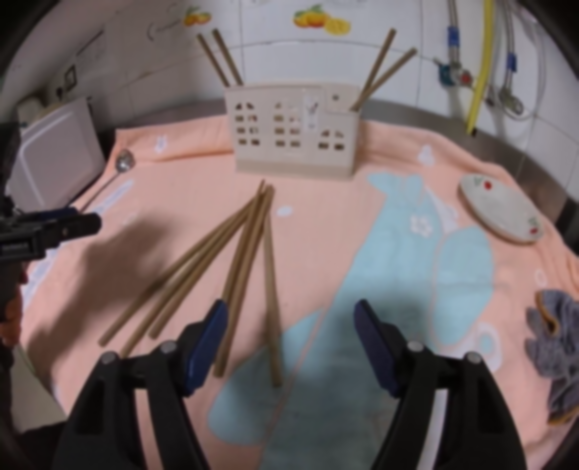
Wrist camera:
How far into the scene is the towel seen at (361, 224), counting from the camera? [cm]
24.5
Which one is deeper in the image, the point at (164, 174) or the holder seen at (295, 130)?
point at (164, 174)
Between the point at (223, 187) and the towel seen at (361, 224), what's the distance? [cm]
20.1
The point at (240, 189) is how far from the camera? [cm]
30.5
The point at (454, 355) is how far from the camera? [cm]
12.8
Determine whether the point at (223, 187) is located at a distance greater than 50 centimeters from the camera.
no
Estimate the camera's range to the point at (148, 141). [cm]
41.3
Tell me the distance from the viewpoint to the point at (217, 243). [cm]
22.3
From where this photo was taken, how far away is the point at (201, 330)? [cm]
8.4
